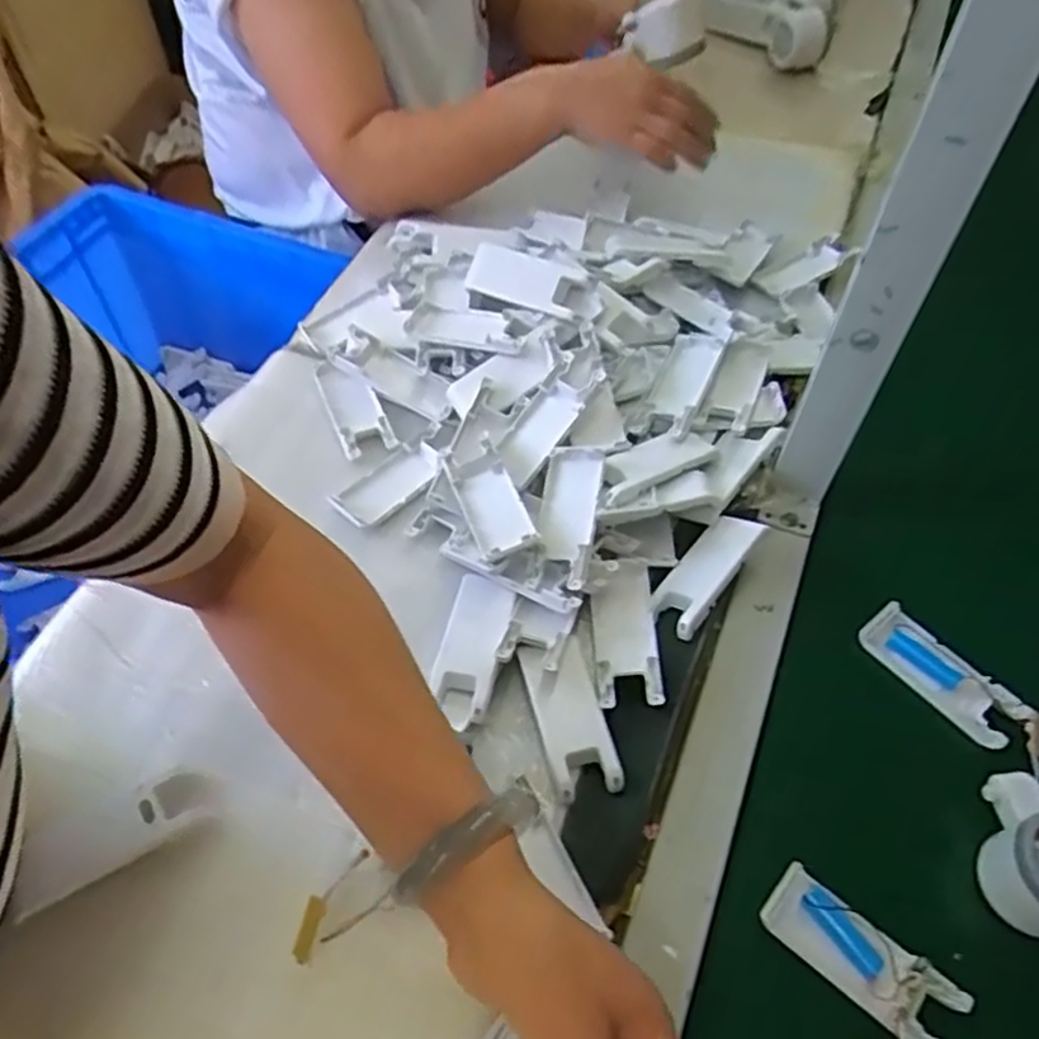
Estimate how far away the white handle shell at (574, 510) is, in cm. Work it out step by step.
Edge pixels: (589, 448), (568, 588)
True size ≈ 9.5 cm
Size in the image = √((589 - 568)² + (588 - 448)²) = 142 px
Focal length ≈ 790 px
Depth = focal length · true size / size in the image = 790 · 9.5 / 142 = 52.9 cm
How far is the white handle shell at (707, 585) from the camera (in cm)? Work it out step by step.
Edge pixels: (757, 523), (678, 638)
True size ≈ 9.3 cm
Size in the image = √((757 - 678)² + (638 - 523)²) = 140 px
Depth = focal length · true size / size in the image = 790 · 9.3 / 140 = 52.5 cm
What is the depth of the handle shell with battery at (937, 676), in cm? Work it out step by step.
Edge pixels: (875, 615), (1034, 739)
True size ≈ 13.1 cm
Size in the image = √((1034 - 875)² + (739 - 615)²) = 202 px
Depth = focal length · true size / size in the image = 790 · 13.1 / 202 = 51.2 cm
